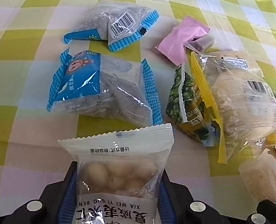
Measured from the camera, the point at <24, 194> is 0.125 meters away.
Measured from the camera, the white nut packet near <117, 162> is 0.107 meters away.
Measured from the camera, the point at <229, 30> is 0.297 meters away.
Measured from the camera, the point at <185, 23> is 0.228 meters away.
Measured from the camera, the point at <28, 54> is 0.192 meters away.
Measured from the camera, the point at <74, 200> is 0.094 meters away.
